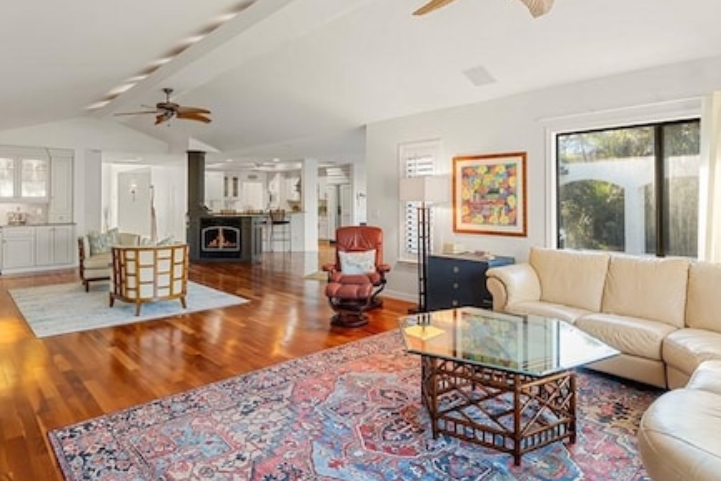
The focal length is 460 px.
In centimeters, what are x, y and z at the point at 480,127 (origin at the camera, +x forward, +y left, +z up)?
(517, -134, 129)

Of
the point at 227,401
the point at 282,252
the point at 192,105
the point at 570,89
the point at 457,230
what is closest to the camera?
the point at 227,401

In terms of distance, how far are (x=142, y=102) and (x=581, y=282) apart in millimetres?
6192

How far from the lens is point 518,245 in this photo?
4.97 meters

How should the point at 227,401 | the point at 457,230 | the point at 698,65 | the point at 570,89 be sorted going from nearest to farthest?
the point at 227,401 → the point at 698,65 → the point at 570,89 → the point at 457,230

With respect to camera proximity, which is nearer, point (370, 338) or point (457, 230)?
point (370, 338)

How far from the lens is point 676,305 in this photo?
11.4 feet

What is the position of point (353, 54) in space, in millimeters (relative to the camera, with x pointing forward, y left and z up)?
(4612, 75, 1917)

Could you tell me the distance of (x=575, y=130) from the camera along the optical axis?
4.56 metres

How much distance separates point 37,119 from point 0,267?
2.65 m

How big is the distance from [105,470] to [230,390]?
0.99 m

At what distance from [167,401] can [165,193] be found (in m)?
8.33

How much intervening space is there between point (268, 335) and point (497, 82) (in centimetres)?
339

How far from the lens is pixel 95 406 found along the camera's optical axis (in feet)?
9.36

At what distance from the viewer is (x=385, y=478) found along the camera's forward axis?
7.17 ft

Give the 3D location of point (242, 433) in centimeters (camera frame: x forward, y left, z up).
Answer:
(256, 66, -106)

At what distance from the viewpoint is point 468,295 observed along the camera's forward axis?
4.81 meters

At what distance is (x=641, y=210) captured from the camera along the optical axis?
4.32m

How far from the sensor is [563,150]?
4.75 m

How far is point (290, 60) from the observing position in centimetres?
504

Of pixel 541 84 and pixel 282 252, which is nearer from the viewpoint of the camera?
pixel 541 84

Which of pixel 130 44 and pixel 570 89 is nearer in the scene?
pixel 130 44

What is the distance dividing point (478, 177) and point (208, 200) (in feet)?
31.8
